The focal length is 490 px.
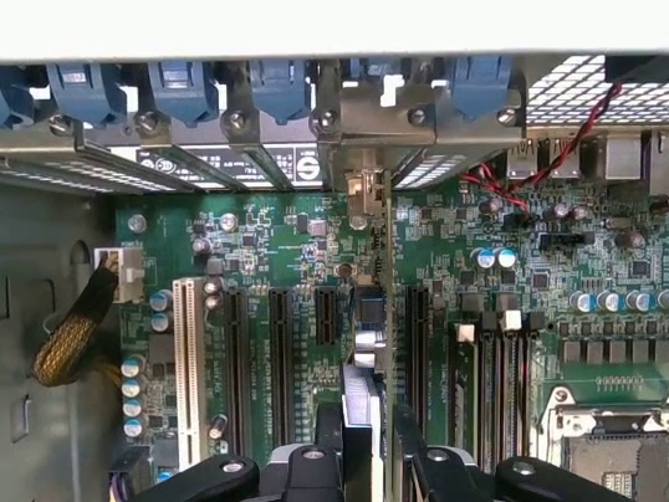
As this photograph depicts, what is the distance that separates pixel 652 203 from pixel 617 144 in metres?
0.048

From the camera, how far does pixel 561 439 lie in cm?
22.3

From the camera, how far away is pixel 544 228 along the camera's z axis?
222 millimetres

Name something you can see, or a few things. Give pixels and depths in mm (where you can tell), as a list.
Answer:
- gpu [364,377]
- motherboard [304,246]: 222 mm

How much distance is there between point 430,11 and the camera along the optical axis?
70 millimetres

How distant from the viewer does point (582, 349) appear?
8.70 inches

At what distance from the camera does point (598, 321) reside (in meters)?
0.224

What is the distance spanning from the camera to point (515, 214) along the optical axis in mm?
214

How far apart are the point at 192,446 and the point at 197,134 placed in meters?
0.152

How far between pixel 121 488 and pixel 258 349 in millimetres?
80

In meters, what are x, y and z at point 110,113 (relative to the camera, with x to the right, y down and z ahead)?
(-0.048, -0.029, 0.104)

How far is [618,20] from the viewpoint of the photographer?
70 mm

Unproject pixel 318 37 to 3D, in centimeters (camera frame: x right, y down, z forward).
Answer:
(-0.2, -3.0, 7.0)

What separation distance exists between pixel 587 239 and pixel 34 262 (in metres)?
0.222

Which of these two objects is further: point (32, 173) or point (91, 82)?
point (32, 173)

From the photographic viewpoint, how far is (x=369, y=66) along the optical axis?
10.6 cm

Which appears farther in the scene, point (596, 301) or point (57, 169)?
point (596, 301)

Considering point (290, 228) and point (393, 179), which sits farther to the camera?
point (290, 228)
